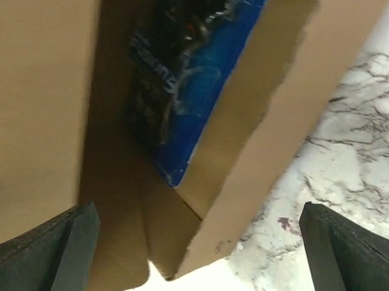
> I'd like to know how much farther the surface at (304, 282) is than the box @ (1, 60) from where the camera is. In m, please.
about 0.14 meters
> I'd like to know how much farther the surface at (102, 127) is than the surface at (3, 121) from where the camera is. In m, please.
about 0.20 meters
> I'd like to know how much farther the surface at (266, 179) is than the surface at (7, 248) from where the camera is. In m, please.
about 0.14 meters
> I'd like to know how much farther the surface at (303, 103) is than the surface at (38, 278) from where the camera is. In m, please.
about 0.10 meters
> Between the surface at (7, 248) and the surface at (266, 179), what's the distance (m)?
about 0.17 meters
> Between the surface at (303, 103) and the box @ (1, 60), what's the distance (m)?
about 0.15 meters
